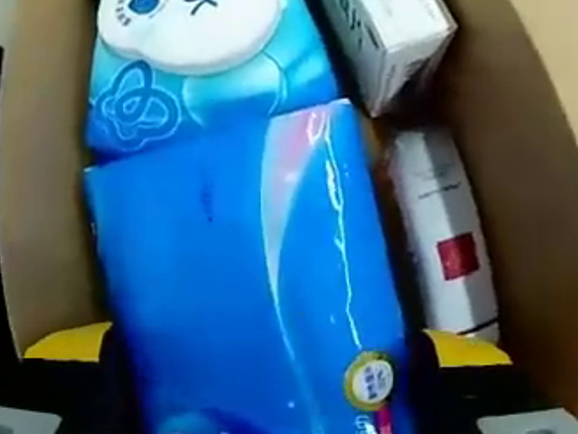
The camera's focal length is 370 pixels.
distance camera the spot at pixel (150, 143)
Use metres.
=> 0.122 metres
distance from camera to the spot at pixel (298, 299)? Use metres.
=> 0.103 metres
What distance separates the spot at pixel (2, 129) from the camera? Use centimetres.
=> 8.7 centimetres
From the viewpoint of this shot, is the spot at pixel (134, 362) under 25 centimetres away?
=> yes
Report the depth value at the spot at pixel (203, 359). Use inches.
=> 4.0 inches
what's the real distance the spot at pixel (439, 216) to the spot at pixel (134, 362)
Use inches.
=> 4.6 inches
